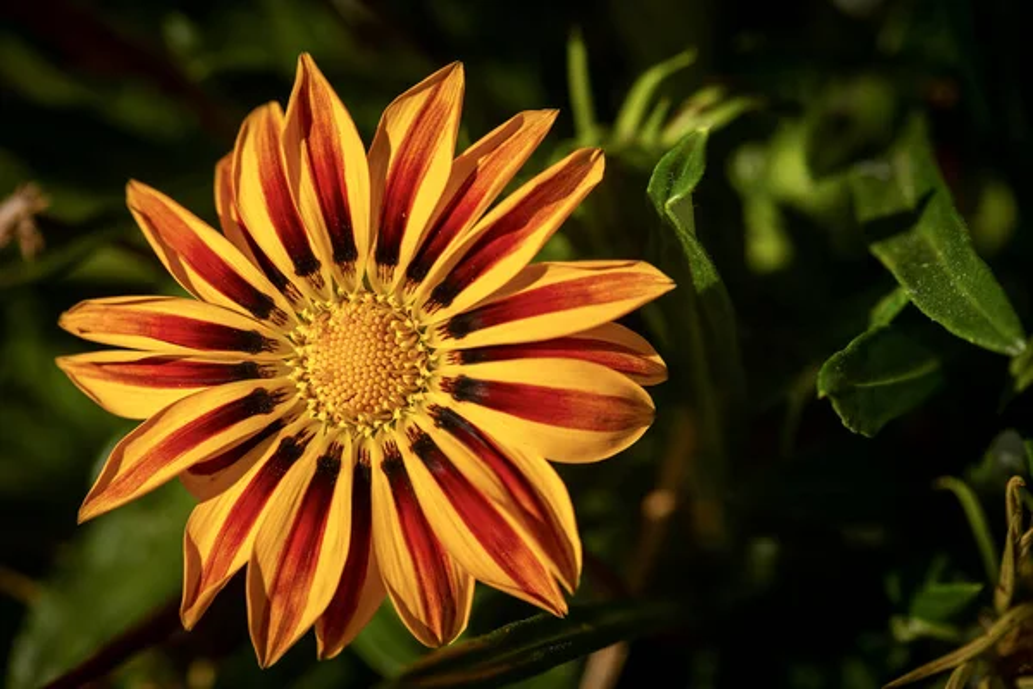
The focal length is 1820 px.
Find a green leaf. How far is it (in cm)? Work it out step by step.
Position in the image: (699, 312)
Opposite edges: (679, 143), (720, 495)
Apparent size = √((720 − 679)² + (495 − 143)²) = 354 px
Physical size ≈ 4.7 cm
Distance from the camera = focal length × physical size ÷ apparent size = 1820 × 4.7 ÷ 354 = 24.2 cm
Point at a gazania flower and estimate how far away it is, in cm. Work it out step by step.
Position in the image: (369, 371)
Opposite edges: (193, 624), (550, 112)
Apparent size = √((550 − 193)² + (624 − 112)²) = 624 px
Physical size ≈ 7.8 cm
Distance from the camera = focal length × physical size ÷ apparent size = 1820 × 7.8 ÷ 624 = 22.8 cm
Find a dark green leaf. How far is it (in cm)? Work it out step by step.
Position in the image: (932, 245)
Opposite edges: (878, 161), (1013, 355)
Apparent size = √((1013 − 878)² + (355 − 161)²) = 236 px
Physical size ≈ 3.3 cm
Distance from the camera = focal length × physical size ÷ apparent size = 1820 × 3.3 ÷ 236 = 25.4 cm
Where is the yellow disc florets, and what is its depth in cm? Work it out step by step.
Position in the image: (360, 362)
Opposite edges: (312, 307), (405, 412)
Apparent size = √((405 − 312)² + (412 − 307)²) = 140 px
Physical size ≈ 1.9 cm
Distance from the camera = focal length × physical size ÷ apparent size = 1820 × 1.9 ÷ 140 = 24.7 cm
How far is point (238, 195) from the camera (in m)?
0.229
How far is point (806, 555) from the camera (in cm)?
29.0
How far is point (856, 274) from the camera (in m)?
0.294
